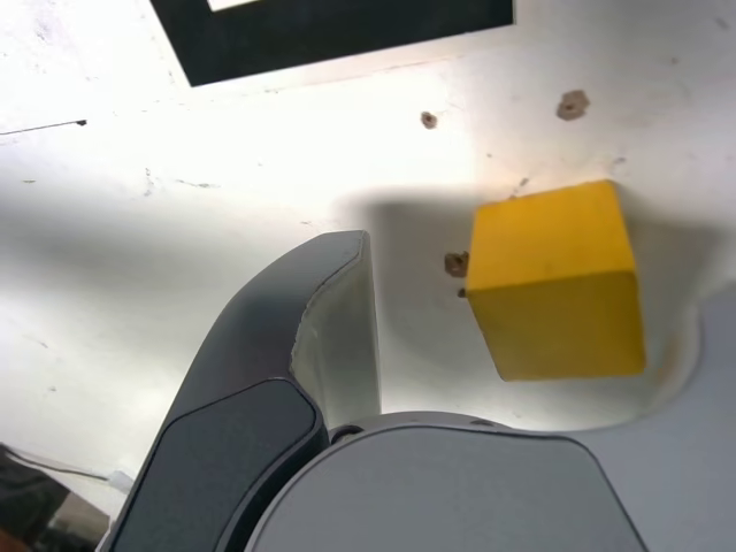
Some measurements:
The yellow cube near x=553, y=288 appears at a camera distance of 10.6 centimeters.
